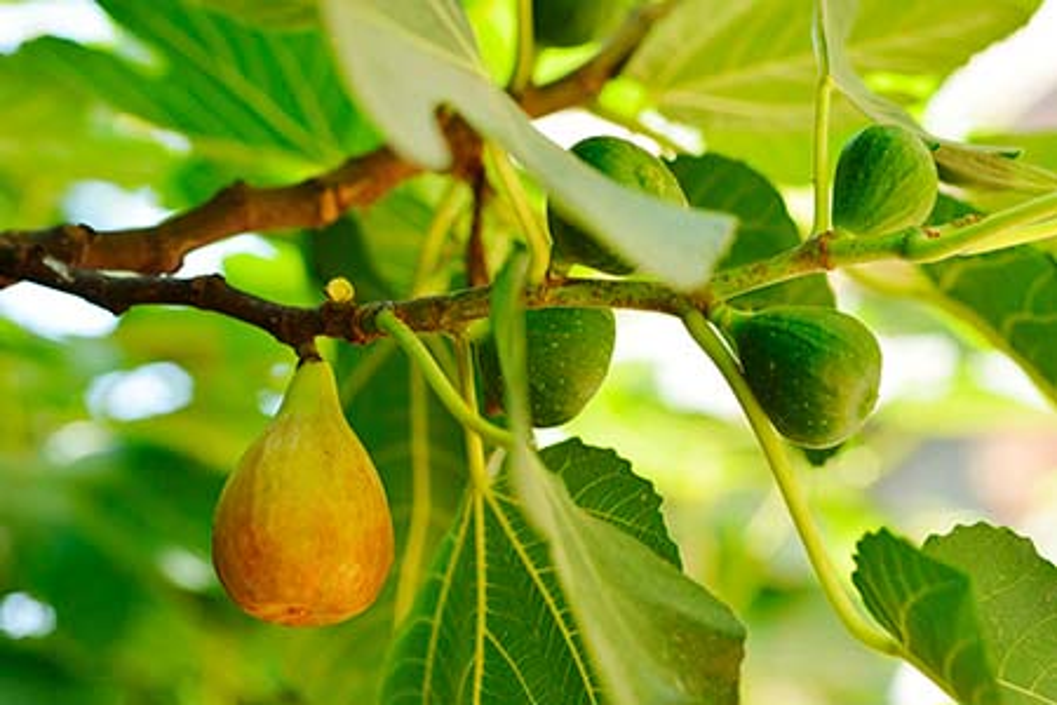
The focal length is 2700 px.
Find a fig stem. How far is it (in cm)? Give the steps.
Location: (788, 487)
Opposite edges: (691, 309), (889, 654)
Apparent span = √((889 - 691)² + (654 - 309)²) = 398 px
Physical span ≈ 9.5 cm
Depth = focal length × physical span / apparent span = 2700 × 9.5 / 398 = 64.4 cm
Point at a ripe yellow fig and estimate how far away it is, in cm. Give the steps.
Location: (304, 513)
Opposite edges: (297, 623), (313, 360)
Apparent span = √((313 - 297)² + (623 - 360)²) = 263 px
Physical span ≈ 6.5 cm
Depth = focal length × physical span / apparent span = 2700 × 6.5 / 263 = 66.7 cm
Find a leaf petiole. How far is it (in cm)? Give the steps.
Location: (522, 215)
Opposite edges: (489, 144), (546, 278)
Apparent span = √((546 - 489)² + (278 - 144)²) = 146 px
Physical span ≈ 3.4 cm
Depth = focal length × physical span / apparent span = 2700 × 3.4 / 146 = 62.9 cm
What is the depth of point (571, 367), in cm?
66.7
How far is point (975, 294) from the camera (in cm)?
85.9
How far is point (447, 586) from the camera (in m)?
0.751
